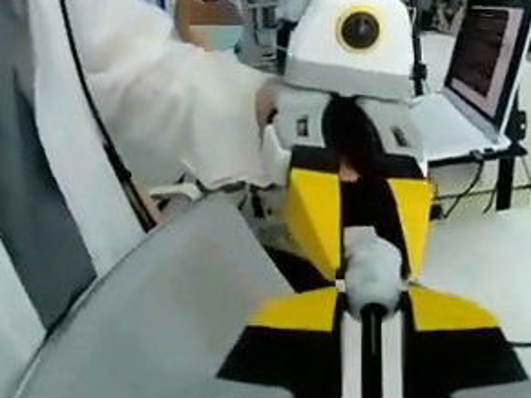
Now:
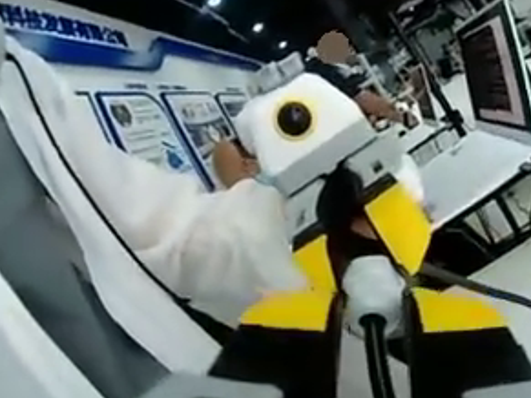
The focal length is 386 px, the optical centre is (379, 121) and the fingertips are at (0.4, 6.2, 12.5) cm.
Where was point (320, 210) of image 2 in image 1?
[327, 135]
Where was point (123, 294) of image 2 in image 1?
[57, 119]
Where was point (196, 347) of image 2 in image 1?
[105, 198]
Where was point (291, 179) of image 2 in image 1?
[305, 78]
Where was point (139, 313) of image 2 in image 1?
[66, 144]
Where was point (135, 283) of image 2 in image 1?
[74, 110]
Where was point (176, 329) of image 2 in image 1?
[93, 171]
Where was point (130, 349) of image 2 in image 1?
[44, 185]
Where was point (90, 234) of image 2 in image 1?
[48, 39]
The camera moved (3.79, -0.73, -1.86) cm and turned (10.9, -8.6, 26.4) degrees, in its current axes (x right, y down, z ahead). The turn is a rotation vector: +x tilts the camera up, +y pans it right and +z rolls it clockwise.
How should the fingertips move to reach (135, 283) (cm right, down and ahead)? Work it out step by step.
Match in image 1: (74, 110)
Lens distortion: too large to triangulate
Depth by eye ≈ 24.9 cm
Right of the camera ≈ -19.9 cm
Down from the camera ≈ 13.3 cm
From the fingertips = (right, down, depth) − fingertips = (-19.9, 13.3, 24.9) − (0.4, 6.2, 12.5) = (-20.3, 7.1, 12.4) cm
Would closing now pinch that exact spot? no
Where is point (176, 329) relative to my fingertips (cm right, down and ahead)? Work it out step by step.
Match in image 1: (93, 171)
Lens distortion: noticeable, but triangulation still works here
With the camera's turn undone = (93, 171) rotated by (-10.9, 8.6, -26.4) degrees = (222, 348)
Disparity in x = 222 − 176 = 46 px
Pixels from centre = 222 − 379 = -157 px
Depth = (focal length × move right − pixels from centre × move ahead) / disparity = (386 × 3.79 − (-157) × (-1.86)) / 46 = (1462.94 − 292.02) / 46 = 1170.92 / 46 = 25.5 cm
Right of the camera ≈ -17.0 cm
Down from the camera ≈ 17.4 cm
From the fingertips = (right, down, depth) − fingertips = (-17.0, 17.4, 25.5) − (0.4, 6.2, 12.5) = (-17.4, 11.2, 13.0) cm
Would closing now pinch that exact spot? no
